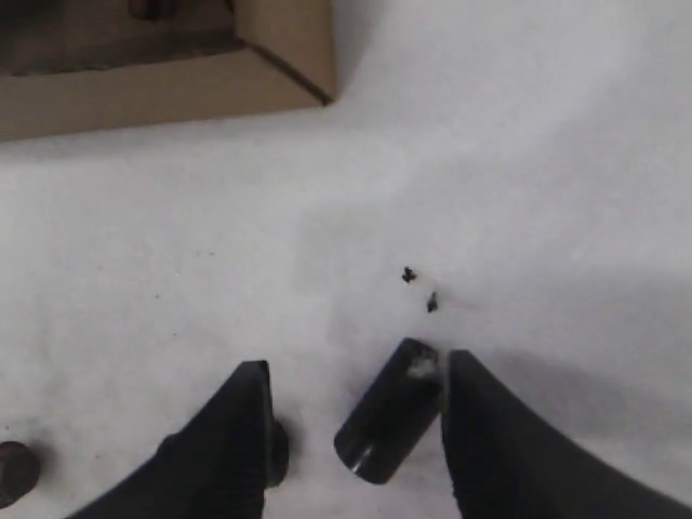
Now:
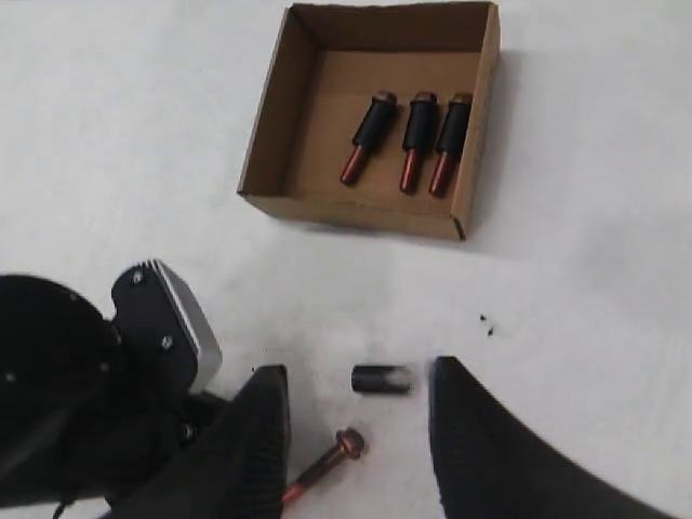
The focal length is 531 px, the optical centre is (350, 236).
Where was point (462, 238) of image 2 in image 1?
[321, 98]
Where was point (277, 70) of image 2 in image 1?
out of view
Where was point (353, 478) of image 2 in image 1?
out of view
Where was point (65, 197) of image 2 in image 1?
out of view
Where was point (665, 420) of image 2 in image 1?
out of view
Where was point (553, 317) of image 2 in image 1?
[568, 240]
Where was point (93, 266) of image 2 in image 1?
out of view
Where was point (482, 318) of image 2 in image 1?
[409, 275]
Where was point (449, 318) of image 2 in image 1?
[335, 290]
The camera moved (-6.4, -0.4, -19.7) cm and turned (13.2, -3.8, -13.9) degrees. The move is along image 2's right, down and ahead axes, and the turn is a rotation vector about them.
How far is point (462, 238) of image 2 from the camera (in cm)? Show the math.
Same point in image 1: (321, 98)
Lens distortion: small
Corrected for the turn = (321, 98) rotated by (-13.2, 3.8, 13.9) degrees = (375, 224)
Disparity in x = 375 - 462 = -87 px
Pixels from centre = 375 - 350 = 25 px
Depth = (focal length · move right - pixels from centre · move ahead) / disparity = (531 · (-6.4) - 25 · (-19.7)) / (-87) = (-3398.4 - (-492.5)) / (-87) = -2905.9 / (-87) = 33.4 cm
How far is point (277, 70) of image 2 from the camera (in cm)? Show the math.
Same point in image 1: out of view, so can't triangulate
Depth ≈ 38.2 cm
